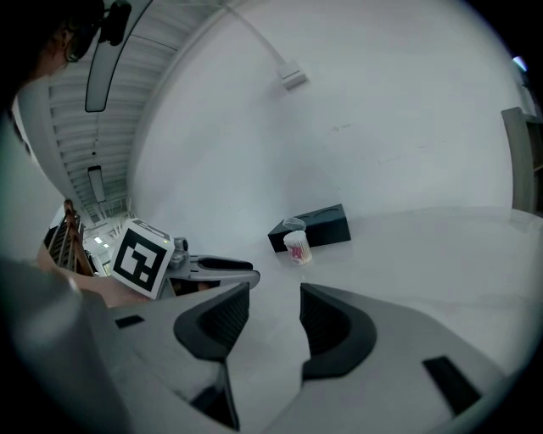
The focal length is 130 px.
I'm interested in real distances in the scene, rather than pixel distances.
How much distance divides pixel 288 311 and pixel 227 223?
581 mm

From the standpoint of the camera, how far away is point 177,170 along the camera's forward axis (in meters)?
0.75

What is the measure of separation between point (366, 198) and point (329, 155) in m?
0.20

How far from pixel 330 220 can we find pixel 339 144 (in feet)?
0.88

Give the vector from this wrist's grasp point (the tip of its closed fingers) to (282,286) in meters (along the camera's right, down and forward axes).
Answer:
(0.027, 0.092, 0.149)

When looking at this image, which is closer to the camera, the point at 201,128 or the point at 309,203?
the point at 309,203

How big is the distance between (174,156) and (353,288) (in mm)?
1150

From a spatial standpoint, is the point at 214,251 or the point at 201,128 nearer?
the point at 201,128

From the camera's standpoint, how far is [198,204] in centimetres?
75.0

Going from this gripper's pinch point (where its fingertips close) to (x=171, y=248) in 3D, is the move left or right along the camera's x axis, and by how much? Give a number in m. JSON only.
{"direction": "left", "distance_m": 0.101}

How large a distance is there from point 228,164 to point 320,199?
0.44 metres

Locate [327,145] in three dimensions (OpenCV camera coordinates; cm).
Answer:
(18.3, -25.0, 37.9)

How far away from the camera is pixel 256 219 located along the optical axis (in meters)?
0.59

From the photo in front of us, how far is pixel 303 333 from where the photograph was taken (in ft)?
0.47

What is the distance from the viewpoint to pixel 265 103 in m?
0.40

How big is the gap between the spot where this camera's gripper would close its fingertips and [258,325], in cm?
15.0

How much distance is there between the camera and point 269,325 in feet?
0.58

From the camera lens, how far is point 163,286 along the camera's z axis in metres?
0.10

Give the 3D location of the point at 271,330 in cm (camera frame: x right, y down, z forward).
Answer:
(-0.3, 17.5, 16.5)

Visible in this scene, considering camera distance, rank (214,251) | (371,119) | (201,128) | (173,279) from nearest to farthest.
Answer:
(173,279) → (371,119) → (201,128) → (214,251)

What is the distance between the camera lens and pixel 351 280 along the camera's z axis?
0.639 ft

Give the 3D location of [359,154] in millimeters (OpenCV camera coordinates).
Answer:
(280, -212, 348)

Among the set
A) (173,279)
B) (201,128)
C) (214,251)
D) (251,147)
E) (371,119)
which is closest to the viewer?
(173,279)

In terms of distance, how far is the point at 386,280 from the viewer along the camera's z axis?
6.20 inches

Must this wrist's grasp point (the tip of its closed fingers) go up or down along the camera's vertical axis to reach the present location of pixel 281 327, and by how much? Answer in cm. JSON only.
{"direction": "down", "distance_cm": 11.5}

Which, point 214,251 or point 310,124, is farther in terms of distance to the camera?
point 214,251

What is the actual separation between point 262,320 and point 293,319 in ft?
0.18
